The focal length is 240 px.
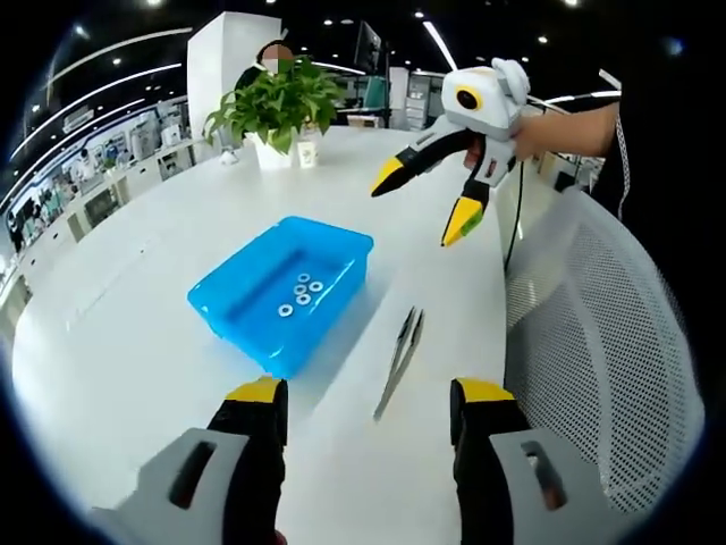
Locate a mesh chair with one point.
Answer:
[613,341]

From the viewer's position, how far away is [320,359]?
200mm

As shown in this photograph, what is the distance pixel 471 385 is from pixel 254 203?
0.49 metres

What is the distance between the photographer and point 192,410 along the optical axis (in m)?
0.14

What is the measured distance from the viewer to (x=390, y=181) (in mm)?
241

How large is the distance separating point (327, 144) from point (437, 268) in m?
0.87

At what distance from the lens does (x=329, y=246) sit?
28.1 centimetres

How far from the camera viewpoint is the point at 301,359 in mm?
187

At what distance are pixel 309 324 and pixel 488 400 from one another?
14.1 cm

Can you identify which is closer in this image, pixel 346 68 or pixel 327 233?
pixel 327 233

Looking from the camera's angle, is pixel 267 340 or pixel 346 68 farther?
pixel 346 68

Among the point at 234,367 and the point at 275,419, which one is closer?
the point at 275,419

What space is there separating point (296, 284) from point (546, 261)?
33.5 cm

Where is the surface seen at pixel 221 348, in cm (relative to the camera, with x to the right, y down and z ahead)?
(-14.3, 7.3, 19.7)

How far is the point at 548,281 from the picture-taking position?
25.5 cm

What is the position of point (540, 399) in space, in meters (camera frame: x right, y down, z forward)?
(0.158, 0.114, 0.154)

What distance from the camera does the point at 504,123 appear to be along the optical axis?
160 mm

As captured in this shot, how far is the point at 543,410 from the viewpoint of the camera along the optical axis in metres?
0.14
